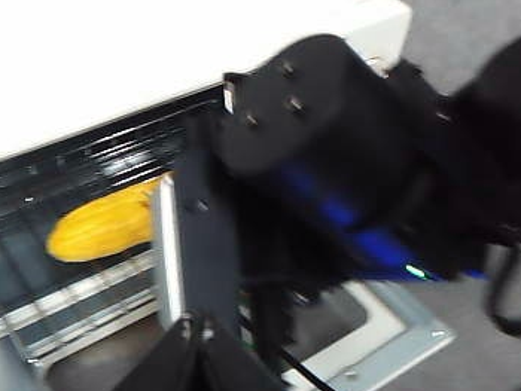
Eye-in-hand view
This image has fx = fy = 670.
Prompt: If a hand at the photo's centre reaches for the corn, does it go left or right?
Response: left

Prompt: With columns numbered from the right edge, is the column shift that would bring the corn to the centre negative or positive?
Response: negative

